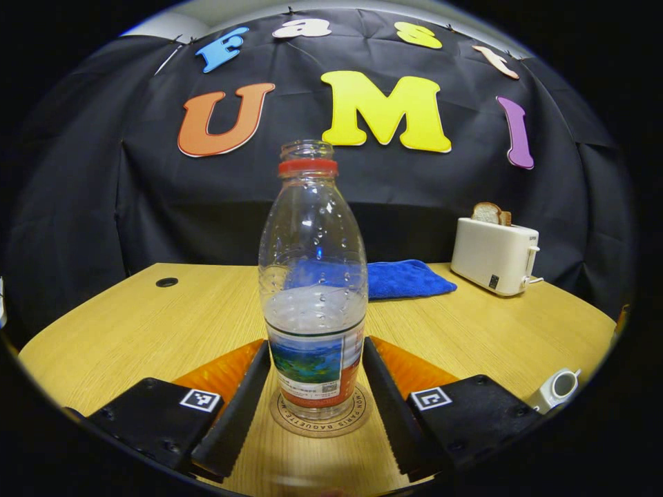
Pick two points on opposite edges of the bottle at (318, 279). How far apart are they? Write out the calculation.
Actual span ≈ 5.4 cm
Edges: (260, 281), (367, 278)
Apparent span = √((367 − 260)² + (281 − 278)²) = 107 px
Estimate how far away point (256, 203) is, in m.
0.512
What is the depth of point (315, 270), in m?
0.099
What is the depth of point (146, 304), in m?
0.292
